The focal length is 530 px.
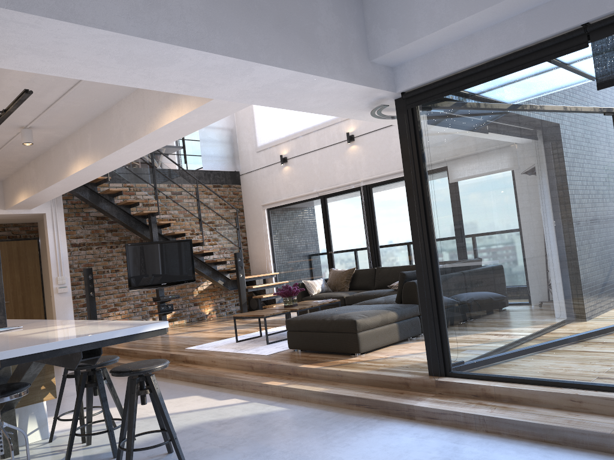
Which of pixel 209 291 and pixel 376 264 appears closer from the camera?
pixel 376 264

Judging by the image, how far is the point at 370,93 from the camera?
3.73 m

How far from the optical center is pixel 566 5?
2.93 metres

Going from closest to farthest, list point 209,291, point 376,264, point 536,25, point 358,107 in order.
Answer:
point 536,25, point 358,107, point 376,264, point 209,291

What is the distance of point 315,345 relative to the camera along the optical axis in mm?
5251

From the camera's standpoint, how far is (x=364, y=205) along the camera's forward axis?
29.2 feet

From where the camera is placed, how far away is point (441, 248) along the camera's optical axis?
378 centimetres

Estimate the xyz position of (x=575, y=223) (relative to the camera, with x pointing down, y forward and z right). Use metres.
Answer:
(-0.09, 3.12, 1.58)

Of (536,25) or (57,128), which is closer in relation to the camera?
(536,25)

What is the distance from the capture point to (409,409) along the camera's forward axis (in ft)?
11.7

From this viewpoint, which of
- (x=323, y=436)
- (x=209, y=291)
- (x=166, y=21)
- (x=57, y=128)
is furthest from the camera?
(x=209, y=291)

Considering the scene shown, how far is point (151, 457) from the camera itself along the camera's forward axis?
3409 mm

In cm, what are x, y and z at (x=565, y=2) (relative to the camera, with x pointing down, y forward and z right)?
(-130, 293, 143)

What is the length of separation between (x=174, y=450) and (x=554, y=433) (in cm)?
232

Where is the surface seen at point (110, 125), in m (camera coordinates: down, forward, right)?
(-1.12, 5.30, -1.96)

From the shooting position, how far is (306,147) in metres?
9.76

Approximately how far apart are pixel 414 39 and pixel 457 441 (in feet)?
8.04

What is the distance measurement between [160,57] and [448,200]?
2.11 meters

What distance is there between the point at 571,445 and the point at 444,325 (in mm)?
1167

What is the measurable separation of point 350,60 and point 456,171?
41.1 inches

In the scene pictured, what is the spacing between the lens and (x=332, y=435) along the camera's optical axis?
3.44 m

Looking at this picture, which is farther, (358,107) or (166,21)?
(358,107)

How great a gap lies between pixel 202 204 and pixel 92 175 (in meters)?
3.23
